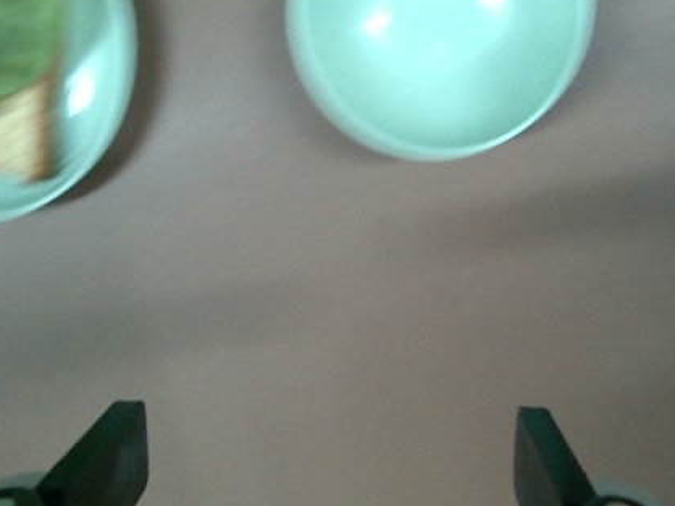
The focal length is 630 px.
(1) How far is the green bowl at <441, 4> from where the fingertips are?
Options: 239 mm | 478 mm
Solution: 239 mm
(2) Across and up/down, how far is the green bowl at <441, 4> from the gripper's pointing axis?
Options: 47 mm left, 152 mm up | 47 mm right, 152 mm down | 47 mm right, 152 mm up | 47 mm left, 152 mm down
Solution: 47 mm right, 152 mm up
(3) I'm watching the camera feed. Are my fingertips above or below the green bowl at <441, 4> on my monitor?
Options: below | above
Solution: below
